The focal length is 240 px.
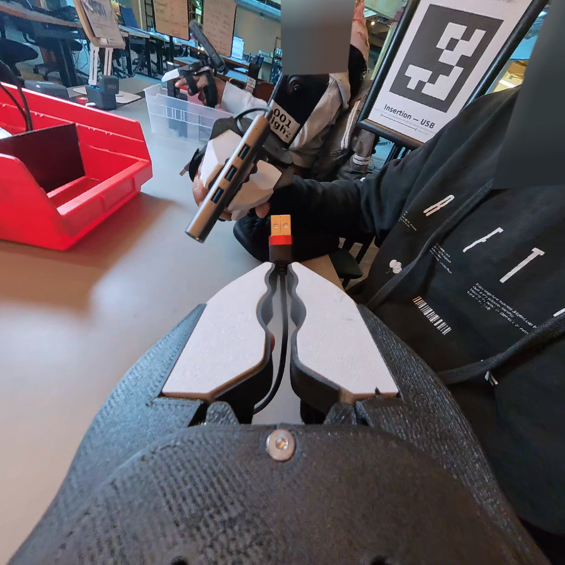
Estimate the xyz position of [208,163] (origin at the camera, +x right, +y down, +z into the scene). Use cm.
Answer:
(-6.2, -10.0, 19.8)

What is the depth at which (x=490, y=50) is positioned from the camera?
474mm

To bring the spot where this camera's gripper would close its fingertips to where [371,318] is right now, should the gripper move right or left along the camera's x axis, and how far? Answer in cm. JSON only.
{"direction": "right", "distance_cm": 3.3}

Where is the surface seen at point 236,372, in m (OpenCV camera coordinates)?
(-0.013, 0.026, 0.069)

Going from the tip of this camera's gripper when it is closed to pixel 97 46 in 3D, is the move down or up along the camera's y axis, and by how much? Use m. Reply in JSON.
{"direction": "up", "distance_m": 0.737}

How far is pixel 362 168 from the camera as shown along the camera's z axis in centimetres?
97.4

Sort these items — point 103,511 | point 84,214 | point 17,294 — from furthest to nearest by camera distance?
1. point 84,214
2. point 17,294
3. point 103,511

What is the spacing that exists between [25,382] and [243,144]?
24.1cm

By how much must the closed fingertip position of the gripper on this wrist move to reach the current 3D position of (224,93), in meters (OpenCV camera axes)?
(-0.182, -0.586, 0.601)

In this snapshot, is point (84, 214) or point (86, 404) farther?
point (84, 214)

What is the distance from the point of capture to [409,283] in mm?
271

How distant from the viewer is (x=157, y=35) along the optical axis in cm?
490.9

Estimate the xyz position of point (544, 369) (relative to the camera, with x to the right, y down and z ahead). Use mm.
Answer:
(183, 60, 165)

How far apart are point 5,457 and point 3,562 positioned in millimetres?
51

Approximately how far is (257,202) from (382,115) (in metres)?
0.61

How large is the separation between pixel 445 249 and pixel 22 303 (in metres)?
0.41

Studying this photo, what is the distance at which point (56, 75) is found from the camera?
343.0cm

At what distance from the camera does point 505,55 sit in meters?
0.46

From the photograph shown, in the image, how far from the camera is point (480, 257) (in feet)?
0.71

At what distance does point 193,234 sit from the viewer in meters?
0.17

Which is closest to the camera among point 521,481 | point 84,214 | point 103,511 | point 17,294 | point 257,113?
point 103,511

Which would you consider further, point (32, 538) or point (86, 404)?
point (86, 404)

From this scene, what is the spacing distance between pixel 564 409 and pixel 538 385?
0.64 inches

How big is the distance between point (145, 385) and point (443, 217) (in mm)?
308

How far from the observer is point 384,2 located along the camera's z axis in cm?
461.5

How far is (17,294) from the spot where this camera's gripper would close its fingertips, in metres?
0.26

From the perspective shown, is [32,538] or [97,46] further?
[97,46]
